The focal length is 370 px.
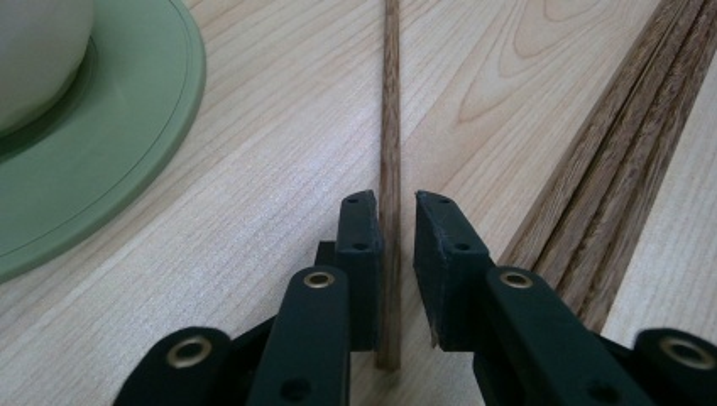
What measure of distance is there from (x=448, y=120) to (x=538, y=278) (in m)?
0.082

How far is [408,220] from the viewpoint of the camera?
0.336 feet

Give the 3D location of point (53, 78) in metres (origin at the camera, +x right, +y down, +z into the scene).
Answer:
(-0.093, -0.038, 0.111)

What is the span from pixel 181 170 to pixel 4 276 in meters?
0.056

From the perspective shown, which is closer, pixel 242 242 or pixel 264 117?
pixel 242 242

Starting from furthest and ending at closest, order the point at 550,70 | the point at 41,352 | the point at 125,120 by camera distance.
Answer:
the point at 550,70 → the point at 125,120 → the point at 41,352

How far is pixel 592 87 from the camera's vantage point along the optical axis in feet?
0.484

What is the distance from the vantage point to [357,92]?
0.467 feet

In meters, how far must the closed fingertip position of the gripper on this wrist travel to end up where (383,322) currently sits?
0.029

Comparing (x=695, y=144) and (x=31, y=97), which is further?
(x=695, y=144)

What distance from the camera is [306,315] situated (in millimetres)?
61

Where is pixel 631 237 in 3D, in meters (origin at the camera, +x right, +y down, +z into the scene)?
(0.088, 0.011, 0.117)

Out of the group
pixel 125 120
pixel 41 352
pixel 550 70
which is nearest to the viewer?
pixel 41 352

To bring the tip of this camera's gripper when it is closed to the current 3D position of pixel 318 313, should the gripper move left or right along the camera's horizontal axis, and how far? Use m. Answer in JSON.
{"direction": "left", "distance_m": 0.016}

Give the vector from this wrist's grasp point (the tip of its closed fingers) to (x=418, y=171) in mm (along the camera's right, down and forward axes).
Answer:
(11, -18, 14)

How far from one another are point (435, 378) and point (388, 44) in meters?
0.126

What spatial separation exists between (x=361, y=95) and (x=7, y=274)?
4.91 inches

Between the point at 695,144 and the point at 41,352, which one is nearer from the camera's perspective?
the point at 41,352

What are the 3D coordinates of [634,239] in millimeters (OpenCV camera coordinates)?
(89, 12, 117)

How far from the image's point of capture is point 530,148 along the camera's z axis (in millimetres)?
133

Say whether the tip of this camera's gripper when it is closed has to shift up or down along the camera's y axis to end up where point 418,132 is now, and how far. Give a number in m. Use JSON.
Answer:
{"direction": "up", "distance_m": 0.033}

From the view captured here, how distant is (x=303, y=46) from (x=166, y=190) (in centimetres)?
8.0

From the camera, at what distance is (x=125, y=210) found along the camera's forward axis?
0.384ft

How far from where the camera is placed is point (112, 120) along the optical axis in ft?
0.417

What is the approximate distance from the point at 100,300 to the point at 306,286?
75 millimetres

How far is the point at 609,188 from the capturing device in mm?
125

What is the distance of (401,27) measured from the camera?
160 mm
